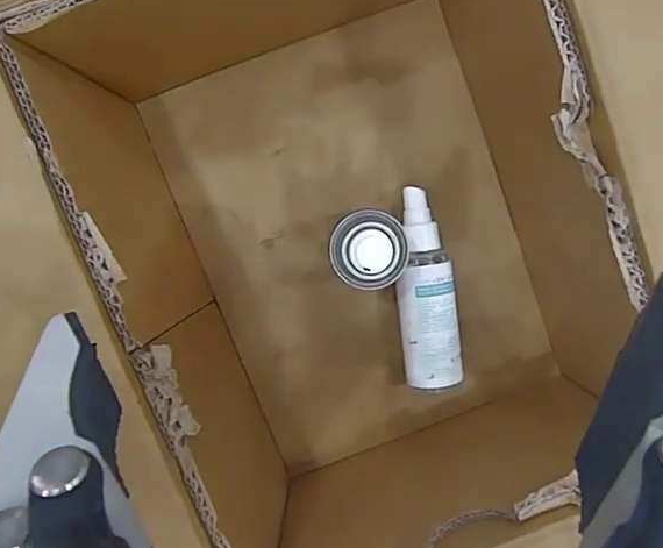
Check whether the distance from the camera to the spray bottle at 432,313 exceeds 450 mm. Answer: no
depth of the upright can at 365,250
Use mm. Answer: 360
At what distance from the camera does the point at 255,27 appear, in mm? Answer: 334
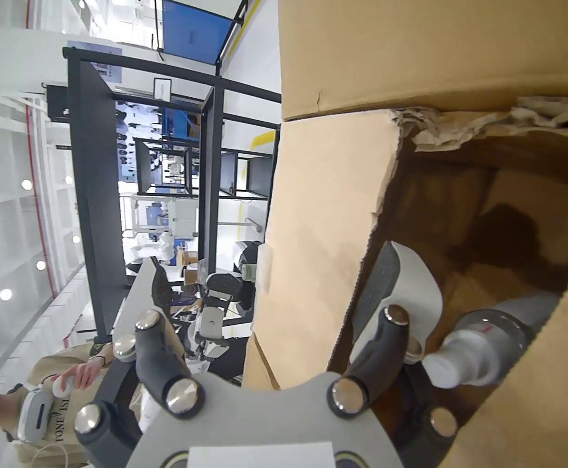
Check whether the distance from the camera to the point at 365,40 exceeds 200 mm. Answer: no
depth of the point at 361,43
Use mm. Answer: 95
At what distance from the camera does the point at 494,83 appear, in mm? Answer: 58
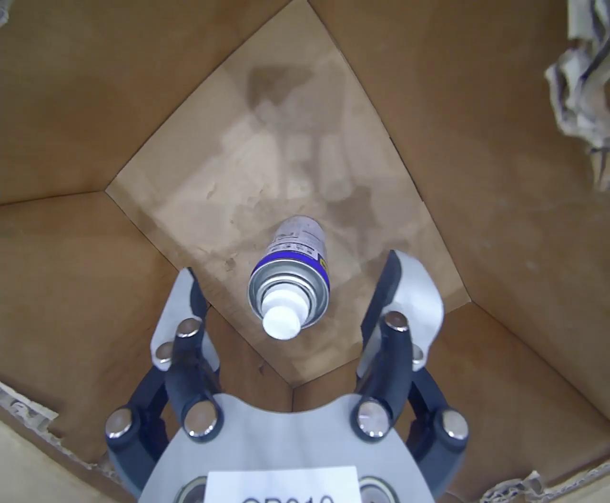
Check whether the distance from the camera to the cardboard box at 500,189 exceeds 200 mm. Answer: no
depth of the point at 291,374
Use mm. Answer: 269
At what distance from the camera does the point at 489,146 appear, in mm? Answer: 95
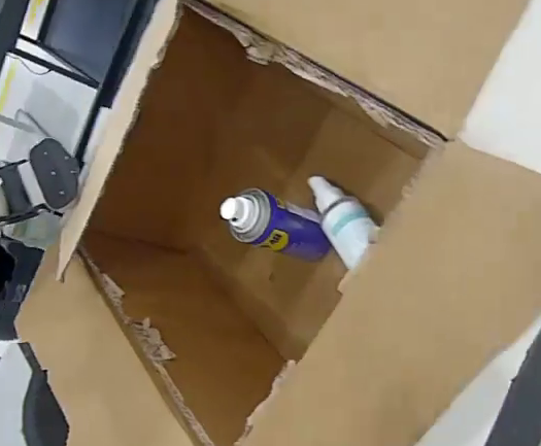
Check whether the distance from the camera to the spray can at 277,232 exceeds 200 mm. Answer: yes
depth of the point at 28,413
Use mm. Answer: 95
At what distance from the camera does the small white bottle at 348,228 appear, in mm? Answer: 392
